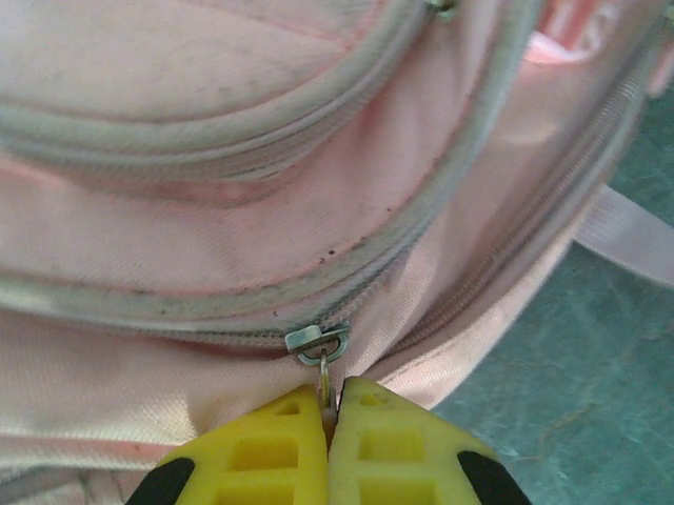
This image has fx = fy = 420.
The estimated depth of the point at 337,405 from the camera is eighty-two millimetres.
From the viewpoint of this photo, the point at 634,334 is one hundred sixty-one millimetres away.
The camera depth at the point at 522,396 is one hundred fifty-four millimetres.
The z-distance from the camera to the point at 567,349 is one hundred fifty-eight millimetres.
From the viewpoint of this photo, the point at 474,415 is one hundred fifty-one millimetres away.
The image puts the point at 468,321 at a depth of one hundred twenty-eight millimetres.
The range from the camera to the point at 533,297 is one hundred sixty-one millimetres.
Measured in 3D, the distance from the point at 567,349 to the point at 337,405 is one hundred eighteen millimetres.
